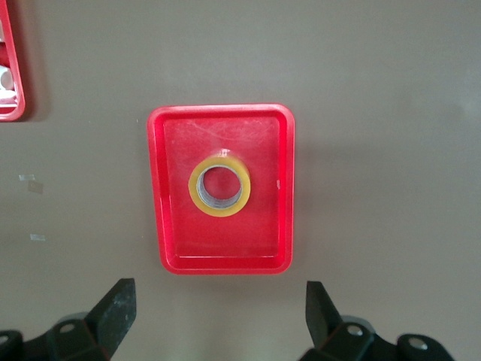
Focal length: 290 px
- Project the fingertip-to-tape vector onto the approach axis: how long is it, in cm? Number only.
= 41.5
- Horizontal and vertical move so the jaws point at the tape, in cm? Number only. Use signs: + is left and up.
= (2.8, 0.3)
